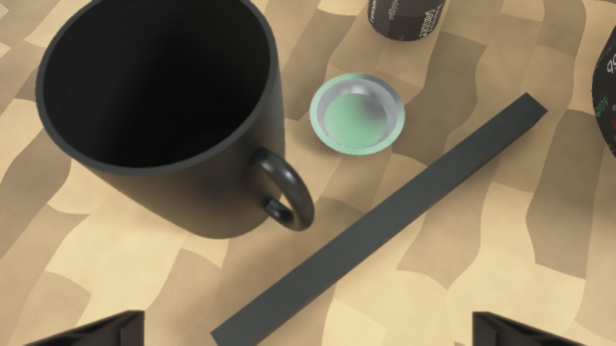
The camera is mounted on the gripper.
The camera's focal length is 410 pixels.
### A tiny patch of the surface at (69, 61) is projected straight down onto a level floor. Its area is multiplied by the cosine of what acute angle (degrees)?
89°

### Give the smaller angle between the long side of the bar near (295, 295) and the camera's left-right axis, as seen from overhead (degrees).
37°

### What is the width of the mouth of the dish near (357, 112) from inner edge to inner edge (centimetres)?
5.2 cm

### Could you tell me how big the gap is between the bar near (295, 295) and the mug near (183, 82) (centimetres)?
1.7 cm

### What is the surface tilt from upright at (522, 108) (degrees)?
90°

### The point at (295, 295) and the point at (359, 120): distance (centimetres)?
12.3 cm

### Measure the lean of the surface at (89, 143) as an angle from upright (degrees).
2°

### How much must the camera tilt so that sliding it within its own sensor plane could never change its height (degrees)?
23°

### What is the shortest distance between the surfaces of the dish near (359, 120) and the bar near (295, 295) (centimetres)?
2.7 cm

